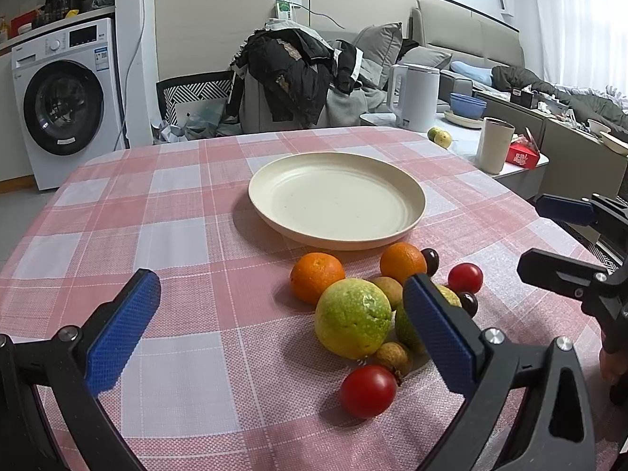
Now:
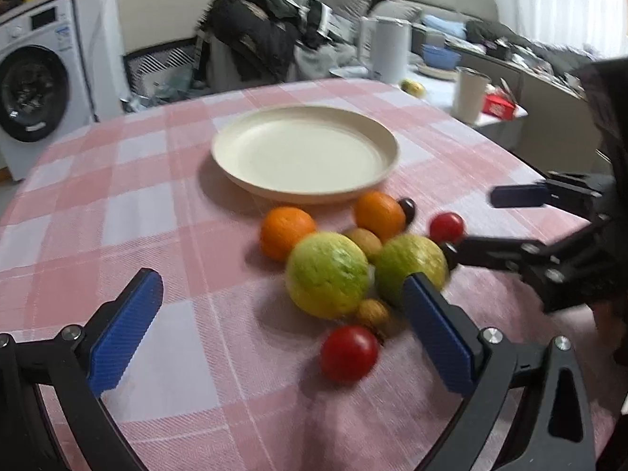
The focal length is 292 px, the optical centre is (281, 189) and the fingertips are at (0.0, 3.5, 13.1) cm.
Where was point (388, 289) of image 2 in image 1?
[408, 333]
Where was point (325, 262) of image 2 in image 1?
[353, 306]
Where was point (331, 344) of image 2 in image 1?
[351, 380]
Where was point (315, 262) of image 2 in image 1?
[344, 305]
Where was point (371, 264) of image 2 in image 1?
[394, 310]
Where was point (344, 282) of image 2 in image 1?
[369, 324]
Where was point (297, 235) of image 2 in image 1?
[327, 279]
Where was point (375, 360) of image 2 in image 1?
[391, 398]
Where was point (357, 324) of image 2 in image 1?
[377, 364]
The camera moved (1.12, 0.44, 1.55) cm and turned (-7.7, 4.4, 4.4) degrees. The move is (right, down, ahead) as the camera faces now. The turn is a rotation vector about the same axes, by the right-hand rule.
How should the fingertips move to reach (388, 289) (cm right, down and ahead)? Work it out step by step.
Match in image 1: (408, 333)
Lens distortion: too large to triangulate
Estimated depth ≈ 17.4 cm
Right of the camera ≈ 7.0 cm
Down from the camera ≈ 6.5 cm
From the fingertips = (right, down, depth) - fingertips = (7.0, 6.5, 17.4) - (0.0, 3.5, 13.1) = (7.0, 3.0, 4.3) cm
Between the fingers? no
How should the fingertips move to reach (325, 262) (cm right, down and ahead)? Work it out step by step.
Match in image 1: (353, 306)
Lens distortion: small
With the camera's turn undone = (353, 306) rotated by (7.7, -4.4, -4.4) degrees = (334, 256)
Parallax in x = 334 - 325 = 9 px, too small to triangulate
Estimated depth ≈ 16.8 cm
Right of the camera ≈ 2.6 cm
Down from the camera ≈ 4.4 cm
From the fingertips = (right, down, depth) - fingertips = (2.6, 4.4, 16.8) - (0.0, 3.5, 13.1) = (2.6, 0.9, 3.7) cm
Between the fingers? no
